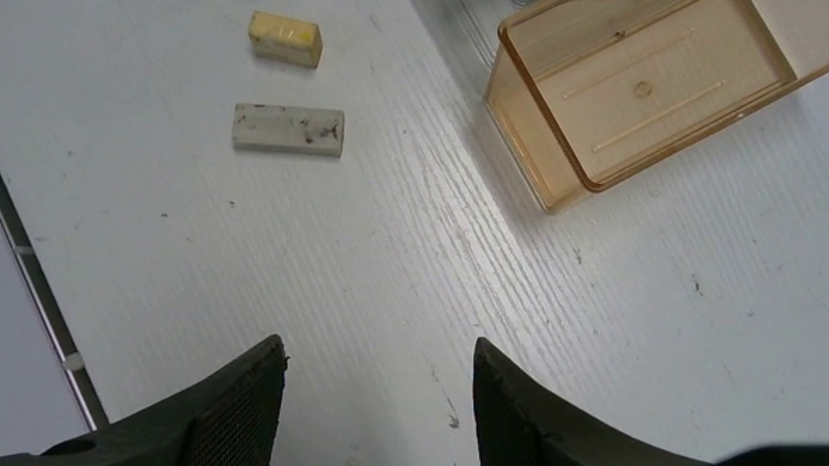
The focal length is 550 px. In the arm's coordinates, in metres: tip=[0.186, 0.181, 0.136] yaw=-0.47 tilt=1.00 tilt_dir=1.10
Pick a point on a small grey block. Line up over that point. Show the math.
Small grey block: at (262, 127)
Spot straight below the gripper: (386, 350)
Offset right in the image ~ -0.062 m
Offset up in the image ~ 0.110 m
Image right, in the arm's axes = (cos(yaw), sin(yaw)) = (cos(-0.47), sin(-0.47)) = (0.892, -0.453)
Image up, in the arm's axes = (-sin(yaw), cos(yaw)) = (0.453, 0.892)
Move = offset right * image right + offset up * image up = -0.062 * (0.892, -0.453) + 0.110 * (0.453, 0.892) = (-0.005, 0.126) m
Target = tip + move = (0.186, 0.181) + (-0.005, 0.126) = (0.181, 0.307) m
Length of the move = sqrt((-0.005)**2 + 0.126**2) = 0.126 m
Lined up to begin with (within 0.02 m)? 0.126 >= 0.02, so no
